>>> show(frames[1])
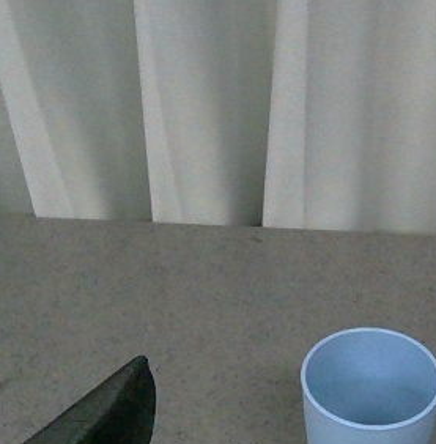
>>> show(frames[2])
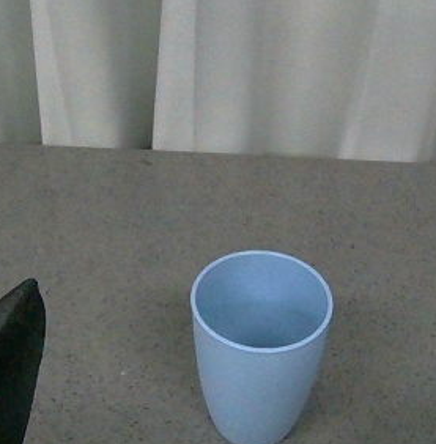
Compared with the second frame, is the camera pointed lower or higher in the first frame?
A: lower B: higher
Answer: B
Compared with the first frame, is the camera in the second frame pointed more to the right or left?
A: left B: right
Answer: B
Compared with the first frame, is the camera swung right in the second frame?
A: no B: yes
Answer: B
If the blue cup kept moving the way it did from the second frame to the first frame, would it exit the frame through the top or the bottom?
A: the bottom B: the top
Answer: A
